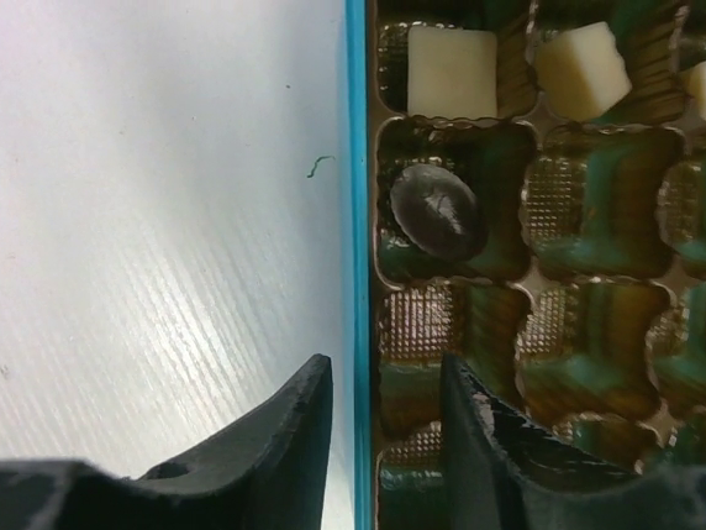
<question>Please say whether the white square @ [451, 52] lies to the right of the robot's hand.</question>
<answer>yes</answer>
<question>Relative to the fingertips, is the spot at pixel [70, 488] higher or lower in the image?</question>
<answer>In the image, the spot at pixel [70, 488] appears lower than the fingertips.</answer>
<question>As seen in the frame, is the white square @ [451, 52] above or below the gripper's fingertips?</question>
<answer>In the frame, the white square @ [451, 52] is above the gripper's fingertips.</answer>
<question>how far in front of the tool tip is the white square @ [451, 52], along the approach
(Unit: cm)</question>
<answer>7.4cm or so.</answer>
